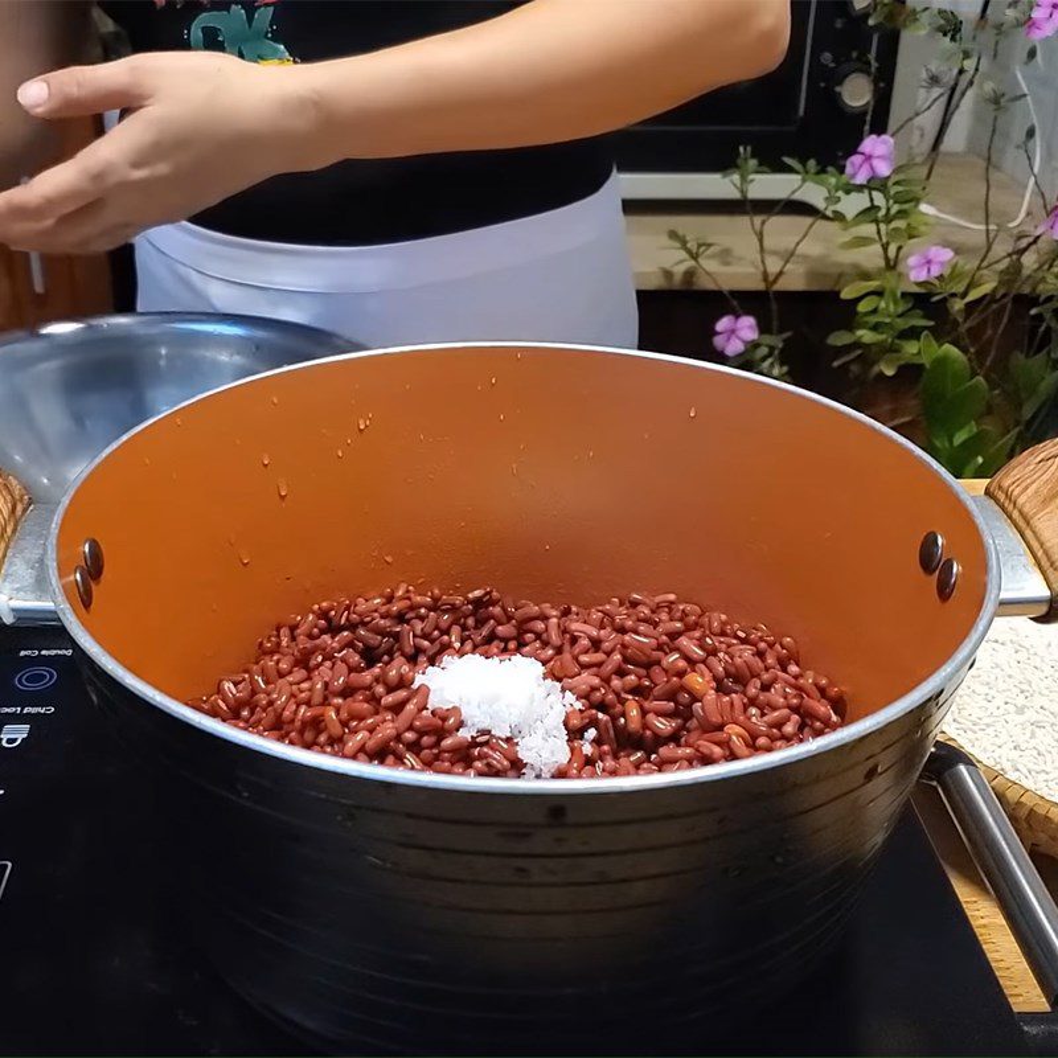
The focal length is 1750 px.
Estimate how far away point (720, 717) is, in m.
0.604
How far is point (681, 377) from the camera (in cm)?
65.5
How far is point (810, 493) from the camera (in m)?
0.638
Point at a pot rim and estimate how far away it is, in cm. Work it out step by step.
Position in the image: (536, 784)
Edge pixels: (60, 619), (985, 626)
Size in pixels = √((985 - 60)² + (626 - 619)²) = 925 px
Physical size ≈ 24.7 cm
Distance = focal length · physical size / size in pixels = 1750 · 24.7 / 925 = 46.7 cm
